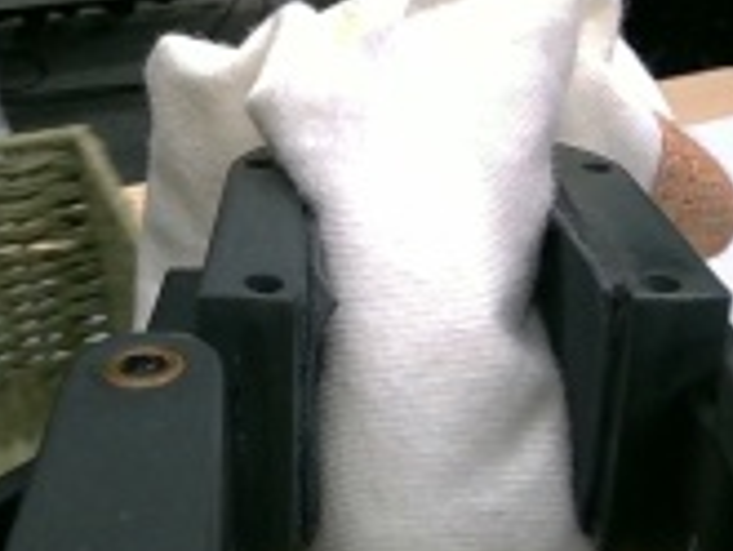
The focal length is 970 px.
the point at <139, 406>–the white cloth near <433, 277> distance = 3.4 cm.
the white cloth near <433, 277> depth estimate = 9.2 cm.
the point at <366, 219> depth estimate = 9.3 cm.
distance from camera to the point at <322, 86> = 9.5 cm.
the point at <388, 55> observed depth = 9.5 cm.
